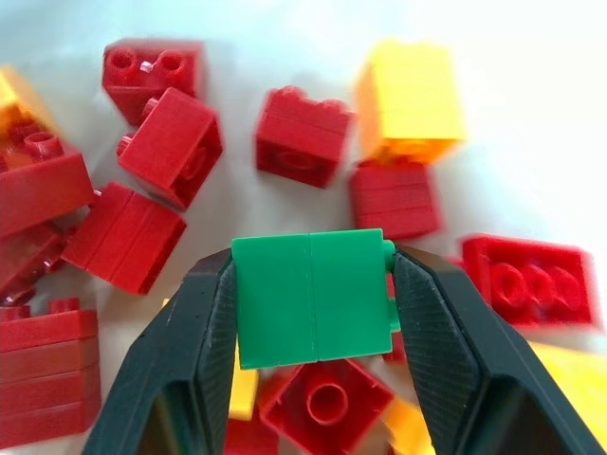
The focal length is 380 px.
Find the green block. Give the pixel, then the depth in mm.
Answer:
(312, 297), 93 mm

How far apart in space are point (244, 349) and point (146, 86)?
0.312 feet

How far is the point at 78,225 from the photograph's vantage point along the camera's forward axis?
12.9 centimetres

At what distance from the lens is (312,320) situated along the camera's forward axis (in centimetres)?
9.3

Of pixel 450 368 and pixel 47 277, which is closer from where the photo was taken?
pixel 450 368

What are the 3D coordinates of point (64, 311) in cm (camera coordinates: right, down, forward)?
(-7.7, 2.8, 12.1)

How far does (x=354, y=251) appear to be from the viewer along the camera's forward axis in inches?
3.74

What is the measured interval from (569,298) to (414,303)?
85 mm

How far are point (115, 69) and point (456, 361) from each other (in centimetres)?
13.3

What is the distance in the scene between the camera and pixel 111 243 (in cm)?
12.4

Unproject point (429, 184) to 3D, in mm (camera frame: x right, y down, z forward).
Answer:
(50, -16, 143)

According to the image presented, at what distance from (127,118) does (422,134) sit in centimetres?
11.2

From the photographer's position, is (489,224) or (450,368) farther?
(489,224)

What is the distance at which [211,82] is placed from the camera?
0.160m

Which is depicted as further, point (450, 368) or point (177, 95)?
point (177, 95)

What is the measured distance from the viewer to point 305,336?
0.093 metres

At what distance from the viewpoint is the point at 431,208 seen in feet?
0.458

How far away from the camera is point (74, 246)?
0.398 feet
